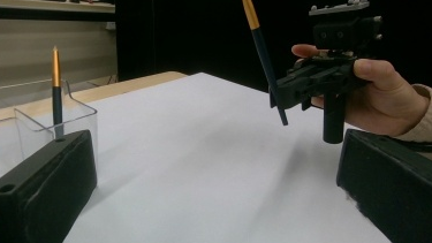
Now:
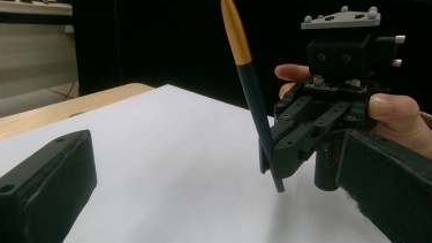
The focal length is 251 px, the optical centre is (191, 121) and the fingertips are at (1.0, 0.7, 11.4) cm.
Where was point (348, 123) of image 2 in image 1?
[335, 77]
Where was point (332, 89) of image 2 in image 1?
[331, 58]
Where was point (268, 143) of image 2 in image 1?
[274, 86]
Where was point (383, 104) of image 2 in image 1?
[364, 65]
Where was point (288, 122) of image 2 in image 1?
[292, 77]
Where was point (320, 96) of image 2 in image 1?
[322, 64]
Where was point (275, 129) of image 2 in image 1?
[282, 80]
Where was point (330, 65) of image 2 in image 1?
[329, 40]
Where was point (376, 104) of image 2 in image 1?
[359, 65]
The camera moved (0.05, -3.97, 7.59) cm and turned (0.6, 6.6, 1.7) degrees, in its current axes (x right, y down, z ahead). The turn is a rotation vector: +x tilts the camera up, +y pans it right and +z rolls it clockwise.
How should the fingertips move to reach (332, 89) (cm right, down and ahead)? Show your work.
In image 1: (331, 58)
Lens distortion: small
With the camera's turn undone = (331, 58) rotated by (-0.6, -6.6, -1.7) degrees = (293, 61)
Disparity in x = 293 - 332 = -39 px
Pixels from centre = 293 - 191 = 102 px
Depth = (focal length * move right - pixels from centre * move ahead) / disparity = (251 * 0.05 - 102 * 7.59) / (-39) = (12.55 - 774.18) / (-39) = -761.63 / (-39) = 19.5 cm
Right of the camera = (x - centre x) * depth / focal length = (332 - 191) * 19.5 / 251 = 11.0 cm
Down from the camera = (y - centre y) * depth / focal length = (89 - 121) * 19.5 / 251 = -2.5 cm
From the fingertips = (right, down, depth) - fingertips = (11.0, -2.5, 19.5) - (1.0, 0.7, 11.4) = (10.0, -3.2, 8.1) cm
Between the fingers? no
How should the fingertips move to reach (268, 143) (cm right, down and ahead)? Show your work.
In image 1: (274, 86)
Lens distortion: small
With the camera's turn undone = (274, 86) rotated by (-0.6, -6.6, -1.7) degrees = (242, 88)
Disparity in y = 88 - 143 = -55 px
Pixels from centre = 88 - 121 = -33 px
Depth = (focal length * move down - pixels from centre * move ahead) / disparity = (251 * (-3.97) - (-33) * 7.59) / (-55) = (-996.47 - (-250.47)) / (-55) = -746 / (-55) = 13.6 cm
Right of the camera = (x - centre x) * depth / focal length = (268 - 191) * 13.6 / 251 = 4.2 cm
Down from the camera = (y - centre y) * depth / focal length = (143 - 121) * 13.6 / 251 = 1.2 cm
From the fingertips = (right, down, depth) - fingertips = (4.2, 1.2, 13.6) - (1.0, 0.7, 11.4) = (3.2, 0.5, 2.2) cm
Between the fingers? no
